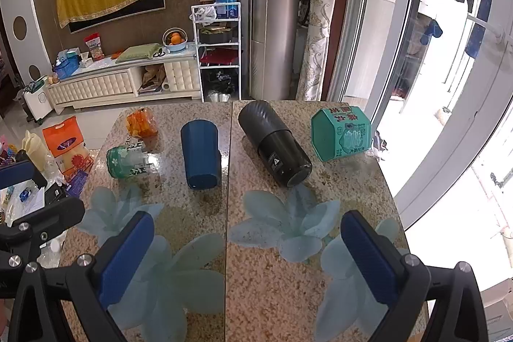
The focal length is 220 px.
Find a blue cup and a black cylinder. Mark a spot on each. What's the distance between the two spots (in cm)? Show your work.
Blue cup: pixel (202, 158), depth ≈ 37.2 cm
Black cylinder: pixel (281, 154), depth ≈ 36.9 cm
Gap in the image plane ≈ 13.3 cm
Depth gap = 37.2 - 36.9 = 0.3 cm
Straight-line distance = √(gap in the image plane² + depth gap²) = √(13.3² + 0.3²) = 13.3 cm
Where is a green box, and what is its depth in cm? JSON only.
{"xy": [342, 129], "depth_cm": 37.1}
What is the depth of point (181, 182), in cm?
40.4
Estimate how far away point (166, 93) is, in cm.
180.5
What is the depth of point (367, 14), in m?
1.173
